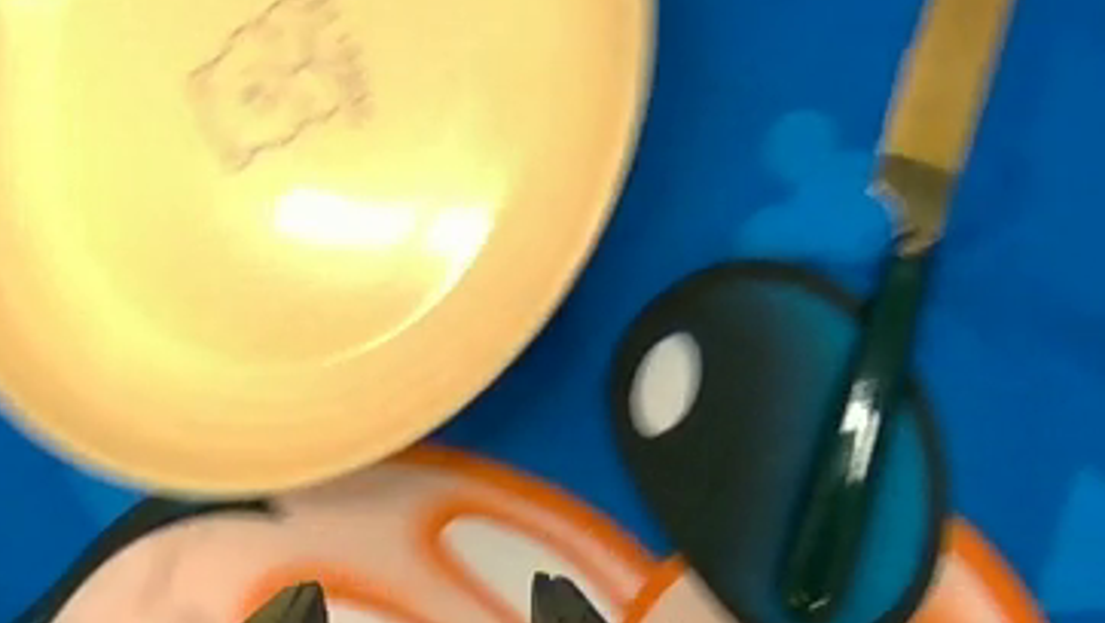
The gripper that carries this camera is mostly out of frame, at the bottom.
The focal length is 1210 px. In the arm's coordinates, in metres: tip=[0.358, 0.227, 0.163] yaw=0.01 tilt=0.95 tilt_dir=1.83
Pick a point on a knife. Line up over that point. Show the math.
Knife: at (941, 87)
Where the gripper would land: (643, 547)
Gap right in the picture: about 0.065 m
Gap up in the picture: about 0.095 m
Picture right, in the arm's axes = (cos(yaw), sin(yaw)) = (cos(0.01), sin(0.01)) = (1.000, 0.010)
Picture up, in the arm's axes = (-sin(yaw), cos(yaw)) = (-0.010, 1.000)
Move = gap right * picture right + gap up * picture up = 0.065 * (1.000, 0.010) + 0.095 * (-0.010, 1.000) = (0.064, 0.096) m
Goal = tip + move = (0.358, 0.227) + (0.064, 0.096) = (0.422, 0.323) m
Distance to move = sqrt(0.064^2 + 0.096^2) = 0.115 m
Lined up already (within 0.02 m)? 0.115 >= 0.02, so no
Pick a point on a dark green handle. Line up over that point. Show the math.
Dark green handle: at (834, 517)
Where the gripper would land: (643, 547)
Gap right in the picture: about 0.042 m
Gap up in the picture: about 0.007 m
Picture right, in the arm's axes = (cos(yaw), sin(yaw)) = (cos(0.01), sin(0.01)) = (1.000, 0.010)
Picture up, in the arm's axes = (-sin(yaw), cos(yaw)) = (-0.010, 1.000)
Move = gap right * picture right + gap up * picture up = 0.042 * (1.000, 0.010) + 0.007 * (-0.010, 1.000) = (0.042, 0.007) m
Goal = tip + move = (0.358, 0.227) + (0.042, 0.007) = (0.400, 0.234) m
Distance to move = sqrt(0.042^2 + 0.007^2) = 0.043 m
Lined up already (within 0.02 m)? 0.043 >= 0.02, so no
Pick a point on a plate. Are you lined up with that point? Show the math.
Plate: at (270, 29)
Where the gripper would land: (643, 547)
Gap right in the picture: about -0.087 m
Gap up in the picture: about 0.126 m
Picture right, in the arm's axes = (cos(yaw), sin(yaw)) = (cos(0.01), sin(0.01)) = (1.000, 0.010)
Picture up, in the arm's axes = (-sin(yaw), cos(yaw)) = (-0.010, 1.000)
Move = gap right * picture right + gap up * picture up = -0.087 * (1.000, 0.010) + 0.126 * (-0.010, 1.000) = (-0.088, 0.125) m
Goal = tip + move = (0.358, 0.227) + (-0.088, 0.125) = (0.270, 0.352) m
Distance to move = sqrt((-0.088)^2 + 0.125^2) = 0.153 m
Lined up (within 0.02 m)? 0.153 >= 0.02, so no
